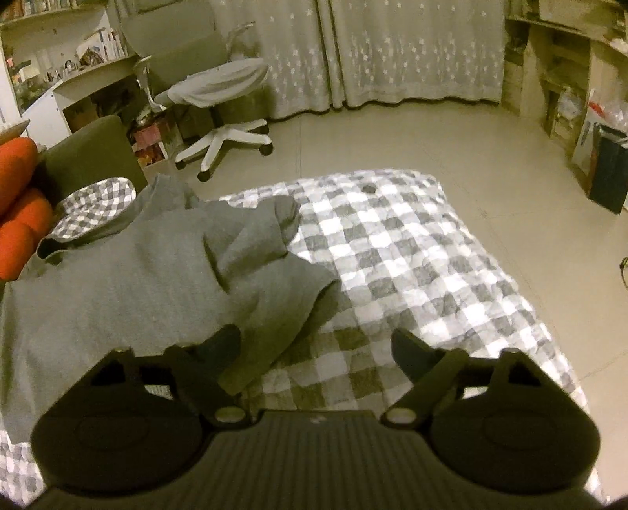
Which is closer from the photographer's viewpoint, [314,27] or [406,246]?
[406,246]

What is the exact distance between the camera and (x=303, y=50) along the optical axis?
1288 millimetres

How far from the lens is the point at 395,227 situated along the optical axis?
234 mm

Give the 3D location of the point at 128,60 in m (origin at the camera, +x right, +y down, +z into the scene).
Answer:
(-0.925, -0.989, 0.954)

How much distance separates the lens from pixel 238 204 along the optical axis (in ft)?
0.980

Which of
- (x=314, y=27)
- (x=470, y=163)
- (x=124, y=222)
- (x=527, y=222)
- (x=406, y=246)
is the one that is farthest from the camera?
(x=314, y=27)

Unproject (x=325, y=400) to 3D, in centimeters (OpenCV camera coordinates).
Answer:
(0.5, 7.6, 14.6)

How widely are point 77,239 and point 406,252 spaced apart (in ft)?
1.252

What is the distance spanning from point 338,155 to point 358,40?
29.55 inches

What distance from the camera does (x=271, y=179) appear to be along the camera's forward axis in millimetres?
1111

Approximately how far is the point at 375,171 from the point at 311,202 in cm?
9.6

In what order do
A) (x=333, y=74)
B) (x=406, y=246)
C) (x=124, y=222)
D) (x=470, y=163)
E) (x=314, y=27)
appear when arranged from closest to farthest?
(x=406, y=246)
(x=124, y=222)
(x=470, y=163)
(x=314, y=27)
(x=333, y=74)

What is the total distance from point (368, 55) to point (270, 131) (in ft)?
2.324

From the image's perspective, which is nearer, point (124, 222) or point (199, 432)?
point (199, 432)

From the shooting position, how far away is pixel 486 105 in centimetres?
150.2

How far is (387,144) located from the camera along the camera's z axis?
1187mm

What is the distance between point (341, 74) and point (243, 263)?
1585 millimetres

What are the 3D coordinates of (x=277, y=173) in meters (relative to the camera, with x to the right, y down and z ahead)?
(-0.153, -0.354, 1.136)

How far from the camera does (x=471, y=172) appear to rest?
0.965 metres

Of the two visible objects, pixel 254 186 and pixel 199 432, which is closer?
pixel 199 432

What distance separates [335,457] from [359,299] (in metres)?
0.149

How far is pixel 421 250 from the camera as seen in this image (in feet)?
0.699

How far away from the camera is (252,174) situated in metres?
1.158
